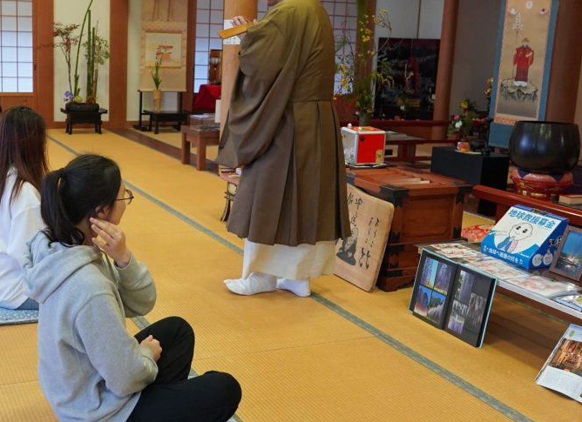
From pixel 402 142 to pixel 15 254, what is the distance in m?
4.48

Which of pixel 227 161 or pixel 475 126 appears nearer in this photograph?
pixel 227 161

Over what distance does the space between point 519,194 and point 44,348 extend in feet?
8.49

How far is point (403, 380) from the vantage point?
9.96 ft

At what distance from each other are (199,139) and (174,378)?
16.9 feet

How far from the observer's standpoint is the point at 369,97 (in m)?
7.47

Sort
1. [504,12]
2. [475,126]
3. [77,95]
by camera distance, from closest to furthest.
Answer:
[504,12] < [475,126] < [77,95]

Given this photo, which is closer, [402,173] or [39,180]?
[39,180]

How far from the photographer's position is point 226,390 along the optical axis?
93.8 inches

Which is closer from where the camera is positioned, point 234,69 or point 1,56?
point 234,69

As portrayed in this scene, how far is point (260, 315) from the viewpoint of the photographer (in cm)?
369

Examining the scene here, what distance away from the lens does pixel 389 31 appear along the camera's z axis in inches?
443

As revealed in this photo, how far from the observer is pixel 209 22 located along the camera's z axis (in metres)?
11.6

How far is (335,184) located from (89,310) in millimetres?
1974

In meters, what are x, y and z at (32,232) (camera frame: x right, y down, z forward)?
(-1.04, 0.09, 3.42)

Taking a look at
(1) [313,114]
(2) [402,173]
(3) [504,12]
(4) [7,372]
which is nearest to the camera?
(4) [7,372]

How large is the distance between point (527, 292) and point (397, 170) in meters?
1.66

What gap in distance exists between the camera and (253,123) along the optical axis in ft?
12.3

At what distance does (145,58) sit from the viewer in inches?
432

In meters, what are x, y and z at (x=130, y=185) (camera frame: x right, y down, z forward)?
(-1.27, -0.20, 6.71)

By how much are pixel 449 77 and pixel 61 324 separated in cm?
896

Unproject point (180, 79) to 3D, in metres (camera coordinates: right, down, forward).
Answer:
(-1.47, -1.77, 11.28)

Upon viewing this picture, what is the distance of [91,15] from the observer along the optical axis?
10.6 metres
